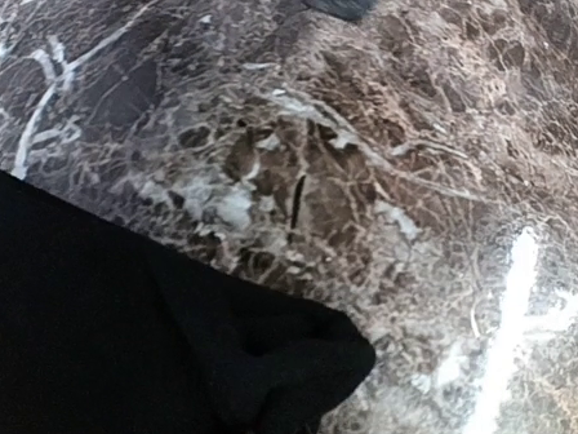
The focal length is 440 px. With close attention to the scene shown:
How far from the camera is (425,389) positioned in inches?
4.59

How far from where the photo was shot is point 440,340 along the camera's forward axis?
0.121 meters

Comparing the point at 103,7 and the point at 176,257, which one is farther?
the point at 103,7

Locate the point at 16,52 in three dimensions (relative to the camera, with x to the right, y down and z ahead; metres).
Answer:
(-0.118, -0.071, 0.157)

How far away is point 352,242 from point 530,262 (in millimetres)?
59

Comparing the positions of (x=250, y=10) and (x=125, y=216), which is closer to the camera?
(x=125, y=216)

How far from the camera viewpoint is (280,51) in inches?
5.92

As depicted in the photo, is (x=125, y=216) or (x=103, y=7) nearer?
(x=125, y=216)

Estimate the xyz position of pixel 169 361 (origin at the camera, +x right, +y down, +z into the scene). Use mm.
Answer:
(-34, 42, 120)

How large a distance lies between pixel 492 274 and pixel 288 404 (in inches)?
2.82

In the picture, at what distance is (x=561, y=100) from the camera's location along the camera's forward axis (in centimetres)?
14.2

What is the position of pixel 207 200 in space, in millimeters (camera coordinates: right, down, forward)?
(-25, -5, 135)

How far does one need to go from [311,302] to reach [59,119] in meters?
0.111

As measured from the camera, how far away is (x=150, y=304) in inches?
4.94

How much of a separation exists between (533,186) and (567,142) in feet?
0.083

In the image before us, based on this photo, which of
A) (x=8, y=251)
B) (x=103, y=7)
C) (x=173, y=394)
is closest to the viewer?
(x=173, y=394)

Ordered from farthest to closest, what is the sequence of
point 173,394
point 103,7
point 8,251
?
point 103,7, point 8,251, point 173,394

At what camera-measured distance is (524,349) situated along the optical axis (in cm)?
11.8

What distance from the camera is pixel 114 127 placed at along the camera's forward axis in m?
0.144

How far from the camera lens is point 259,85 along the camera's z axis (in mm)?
146

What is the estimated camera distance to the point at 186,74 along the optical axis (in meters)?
0.149

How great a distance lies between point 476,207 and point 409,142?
30 millimetres

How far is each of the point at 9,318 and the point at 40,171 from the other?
0.054 meters
